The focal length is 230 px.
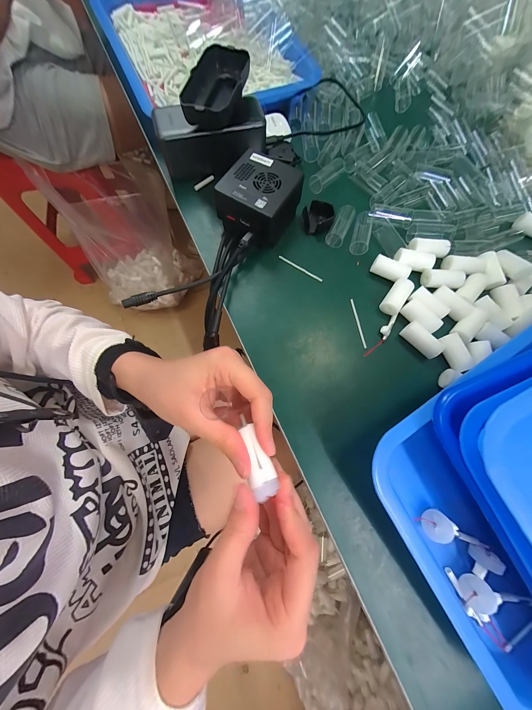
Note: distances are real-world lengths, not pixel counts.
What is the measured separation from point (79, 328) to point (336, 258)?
293mm

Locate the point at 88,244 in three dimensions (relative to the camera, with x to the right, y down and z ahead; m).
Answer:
(-0.582, -0.361, 0.742)

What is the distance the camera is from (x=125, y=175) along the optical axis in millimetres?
683

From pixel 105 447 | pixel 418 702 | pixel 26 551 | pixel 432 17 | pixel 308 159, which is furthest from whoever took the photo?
pixel 432 17

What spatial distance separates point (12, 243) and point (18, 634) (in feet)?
6.136

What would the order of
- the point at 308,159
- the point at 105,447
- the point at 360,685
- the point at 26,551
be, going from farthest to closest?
1. the point at 360,685
2. the point at 308,159
3. the point at 105,447
4. the point at 26,551

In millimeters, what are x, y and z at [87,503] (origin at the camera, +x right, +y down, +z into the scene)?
(-171, 142, 216)

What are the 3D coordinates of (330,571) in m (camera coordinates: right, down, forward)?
(0.145, 0.489, 0.512)

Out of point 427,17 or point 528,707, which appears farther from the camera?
point 427,17

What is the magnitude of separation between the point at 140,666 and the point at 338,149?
1.843 feet

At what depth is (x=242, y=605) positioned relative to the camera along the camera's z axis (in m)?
0.130

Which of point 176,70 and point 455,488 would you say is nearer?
point 455,488

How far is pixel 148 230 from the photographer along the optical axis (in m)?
0.895

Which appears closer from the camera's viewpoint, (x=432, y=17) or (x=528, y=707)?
(x=528, y=707)

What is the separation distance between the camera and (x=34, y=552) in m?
0.162

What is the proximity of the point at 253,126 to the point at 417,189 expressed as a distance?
22.3 centimetres

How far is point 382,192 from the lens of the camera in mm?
297

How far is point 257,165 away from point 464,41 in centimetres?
42.7

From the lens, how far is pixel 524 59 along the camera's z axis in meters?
0.324

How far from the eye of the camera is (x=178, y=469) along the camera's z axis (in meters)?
0.339

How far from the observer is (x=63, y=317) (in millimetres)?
239

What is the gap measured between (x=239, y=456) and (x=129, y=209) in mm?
994

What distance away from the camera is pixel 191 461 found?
0.358 meters
